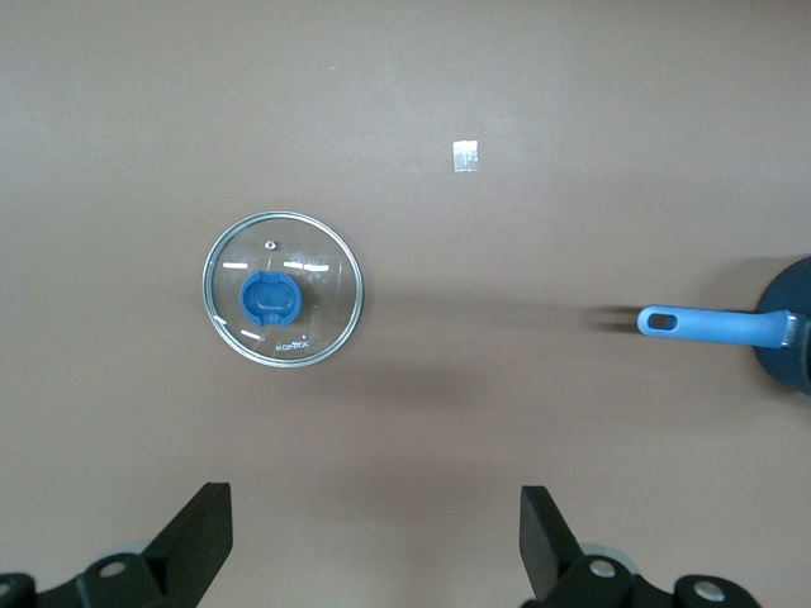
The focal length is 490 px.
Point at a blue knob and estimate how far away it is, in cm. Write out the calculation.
Position in the image: (269, 294)
Opposite edges: (240, 298), (302, 298)
Span in pixels = 302 - 240 = 62 px
Physical span ~ 6.1 cm
Depth = focal length * physical span / span in pixels = 490 * 6.1 / 62 = 48.2 cm
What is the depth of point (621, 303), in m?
0.539
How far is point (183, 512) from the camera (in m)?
0.130
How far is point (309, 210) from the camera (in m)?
0.517
